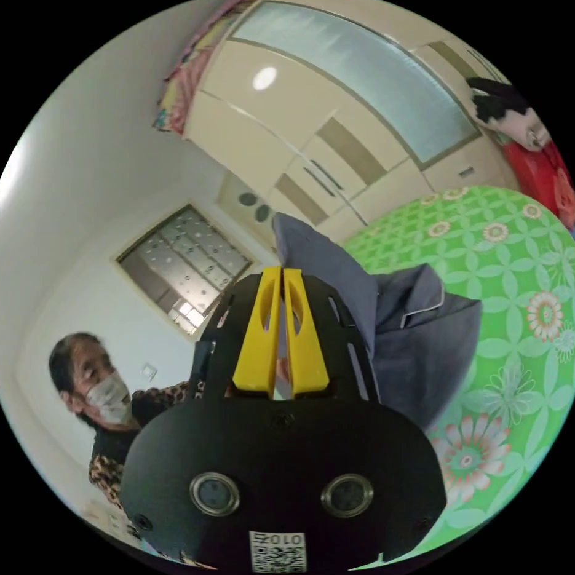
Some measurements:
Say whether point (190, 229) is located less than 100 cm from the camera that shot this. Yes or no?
No.
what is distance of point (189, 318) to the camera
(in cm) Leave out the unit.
201.3
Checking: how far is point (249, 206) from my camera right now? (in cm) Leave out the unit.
226.6
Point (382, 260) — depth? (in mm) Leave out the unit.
557
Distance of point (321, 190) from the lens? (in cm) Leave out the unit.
103.9
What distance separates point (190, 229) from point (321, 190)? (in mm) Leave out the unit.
2138
